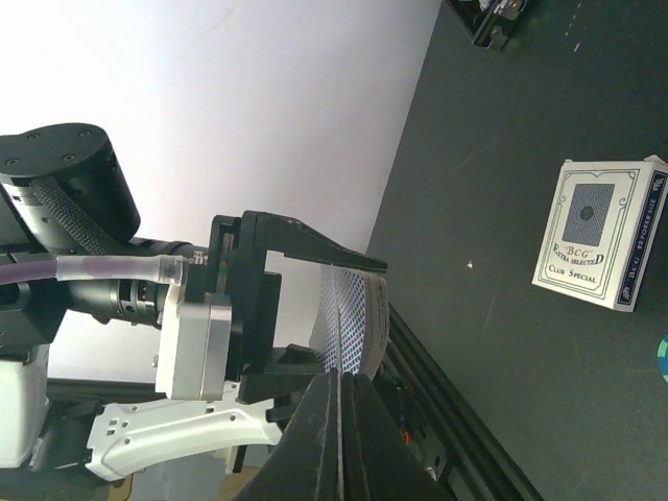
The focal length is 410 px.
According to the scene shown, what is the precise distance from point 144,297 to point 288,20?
47.5 centimetres

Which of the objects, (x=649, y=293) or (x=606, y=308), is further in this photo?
(x=606, y=308)

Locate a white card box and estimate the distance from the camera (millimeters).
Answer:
[600,232], 254 millimeters

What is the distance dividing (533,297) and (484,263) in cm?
6.8

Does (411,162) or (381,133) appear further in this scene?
(381,133)

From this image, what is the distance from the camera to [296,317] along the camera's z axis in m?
0.76

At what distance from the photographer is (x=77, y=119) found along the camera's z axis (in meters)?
0.56

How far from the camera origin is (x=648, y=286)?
0.788 feet

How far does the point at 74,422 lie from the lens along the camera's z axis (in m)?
0.42

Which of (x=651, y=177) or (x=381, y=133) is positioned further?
(x=381, y=133)

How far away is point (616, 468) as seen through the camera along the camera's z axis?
241mm

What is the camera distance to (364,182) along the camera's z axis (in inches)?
27.05

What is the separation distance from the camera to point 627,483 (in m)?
0.23

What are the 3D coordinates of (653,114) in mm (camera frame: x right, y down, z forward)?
(202, -86, 252)

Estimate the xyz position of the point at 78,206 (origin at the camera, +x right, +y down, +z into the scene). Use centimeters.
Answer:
(-13.6, -2.5, 21.9)

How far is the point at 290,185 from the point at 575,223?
45.9 cm

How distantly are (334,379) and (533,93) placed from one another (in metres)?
0.36

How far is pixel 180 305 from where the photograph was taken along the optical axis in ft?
0.56
